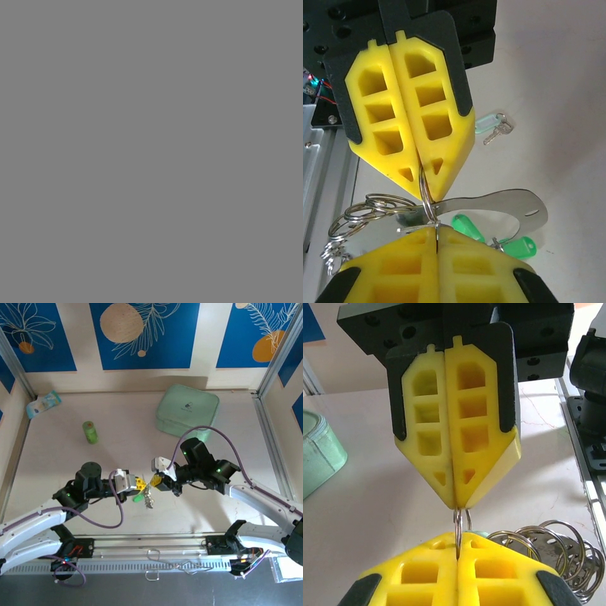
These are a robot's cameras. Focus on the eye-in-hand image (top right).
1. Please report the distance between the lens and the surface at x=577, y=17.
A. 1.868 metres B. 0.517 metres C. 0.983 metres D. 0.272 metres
B
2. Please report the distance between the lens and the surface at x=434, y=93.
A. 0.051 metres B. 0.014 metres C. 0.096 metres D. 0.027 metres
C
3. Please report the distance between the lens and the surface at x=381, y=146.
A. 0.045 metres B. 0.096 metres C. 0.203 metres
B
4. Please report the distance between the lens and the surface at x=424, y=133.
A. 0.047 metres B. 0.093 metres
B
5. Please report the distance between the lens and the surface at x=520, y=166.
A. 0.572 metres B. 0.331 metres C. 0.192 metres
B
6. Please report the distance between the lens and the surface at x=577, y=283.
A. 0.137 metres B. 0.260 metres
B
